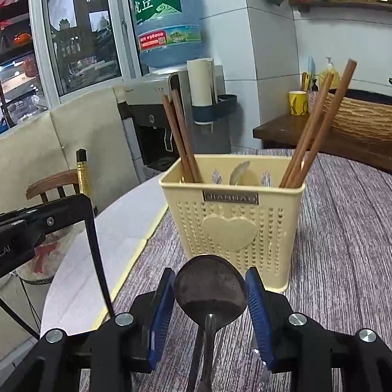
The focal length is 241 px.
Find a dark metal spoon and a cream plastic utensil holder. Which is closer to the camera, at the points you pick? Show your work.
Dark metal spoon: at (209, 293), depth ≈ 11.3 cm
Cream plastic utensil holder: at (232, 215), depth ≈ 23.1 cm
Depths: 11.3 < 23.1
Closer: dark metal spoon
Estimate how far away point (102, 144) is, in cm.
92.9
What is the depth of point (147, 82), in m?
0.758
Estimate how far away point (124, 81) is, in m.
0.917
